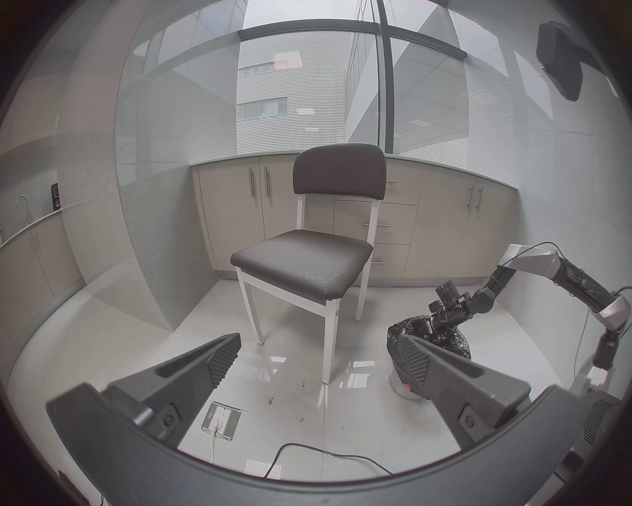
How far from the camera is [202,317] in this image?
79.8 centimetres

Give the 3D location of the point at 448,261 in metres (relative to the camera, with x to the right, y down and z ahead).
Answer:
(0.842, 0.048, 0.921)

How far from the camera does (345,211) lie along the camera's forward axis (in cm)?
84.1

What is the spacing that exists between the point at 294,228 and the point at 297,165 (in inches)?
13.30

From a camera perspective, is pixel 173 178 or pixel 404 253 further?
pixel 404 253

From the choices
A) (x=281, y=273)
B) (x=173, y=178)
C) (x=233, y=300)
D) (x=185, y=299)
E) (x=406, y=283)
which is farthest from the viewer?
(x=406, y=283)

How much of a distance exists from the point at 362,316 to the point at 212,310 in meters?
0.835

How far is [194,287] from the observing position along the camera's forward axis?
0.866 m

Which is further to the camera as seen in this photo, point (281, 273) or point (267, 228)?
point (267, 228)

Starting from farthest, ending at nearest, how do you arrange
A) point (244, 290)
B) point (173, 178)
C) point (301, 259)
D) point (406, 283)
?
point (406, 283) → point (173, 178) → point (244, 290) → point (301, 259)

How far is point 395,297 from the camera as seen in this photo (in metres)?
0.990

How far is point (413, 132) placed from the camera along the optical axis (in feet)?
3.300

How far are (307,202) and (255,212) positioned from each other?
0.286 metres

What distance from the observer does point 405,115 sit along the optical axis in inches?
37.56

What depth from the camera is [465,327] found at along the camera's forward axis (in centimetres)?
71.0

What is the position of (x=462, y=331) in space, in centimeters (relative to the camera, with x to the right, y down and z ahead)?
(79.4, 42.2, 69.1)

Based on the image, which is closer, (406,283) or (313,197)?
(313,197)

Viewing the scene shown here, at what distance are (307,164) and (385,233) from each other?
0.531 m

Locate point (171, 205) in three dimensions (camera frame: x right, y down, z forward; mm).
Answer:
(-707, -237, 663)

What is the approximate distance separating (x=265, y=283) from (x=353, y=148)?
1.799 feet

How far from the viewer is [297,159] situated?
0.672 m

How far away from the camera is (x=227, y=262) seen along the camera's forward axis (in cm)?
101.6

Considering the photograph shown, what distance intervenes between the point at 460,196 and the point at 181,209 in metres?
1.517
